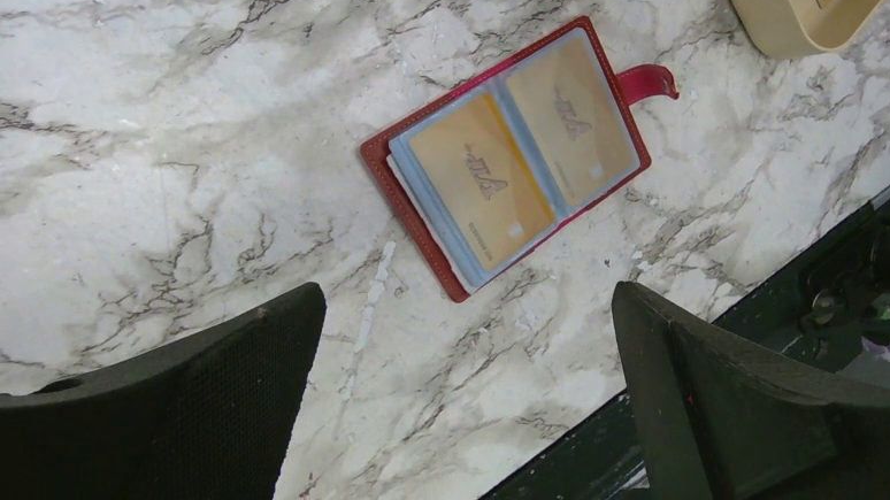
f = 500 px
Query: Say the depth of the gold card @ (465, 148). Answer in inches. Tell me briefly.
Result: Maybe 10.5 inches.
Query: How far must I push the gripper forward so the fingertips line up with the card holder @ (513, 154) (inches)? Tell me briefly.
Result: Looks like 5.1 inches.
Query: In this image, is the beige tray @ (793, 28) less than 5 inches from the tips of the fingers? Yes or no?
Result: no
